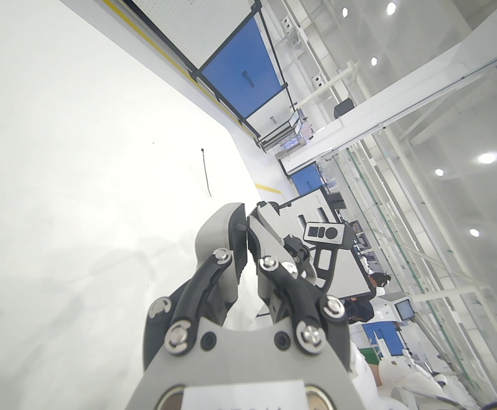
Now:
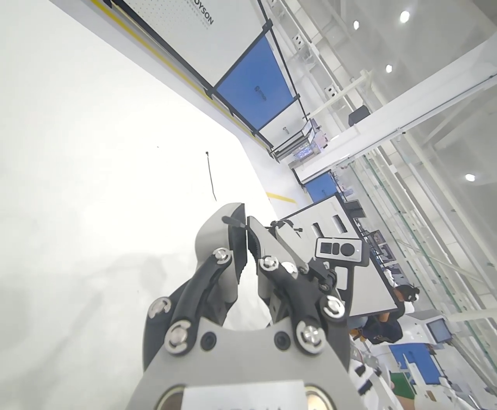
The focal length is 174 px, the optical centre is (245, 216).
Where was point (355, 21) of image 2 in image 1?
[344, 8]
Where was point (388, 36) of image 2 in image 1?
[375, 28]
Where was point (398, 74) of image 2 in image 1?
[382, 68]
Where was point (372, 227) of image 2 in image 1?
[352, 217]
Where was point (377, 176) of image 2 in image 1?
[358, 168]
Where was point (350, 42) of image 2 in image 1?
[338, 29]
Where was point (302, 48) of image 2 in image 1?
[291, 32]
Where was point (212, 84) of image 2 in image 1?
[197, 67]
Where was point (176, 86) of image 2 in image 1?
[158, 66]
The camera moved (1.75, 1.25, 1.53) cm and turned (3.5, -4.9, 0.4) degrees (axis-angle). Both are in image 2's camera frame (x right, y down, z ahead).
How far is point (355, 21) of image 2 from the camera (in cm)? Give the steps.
Same point in image 1: (344, 8)
Lens distortion: too large to triangulate
Estimated depth ≈ 349.8 cm
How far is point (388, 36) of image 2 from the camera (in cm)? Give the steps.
Same point in image 1: (375, 28)
Lens distortion: too large to triangulate
Estimated depth ≈ 307.7 cm
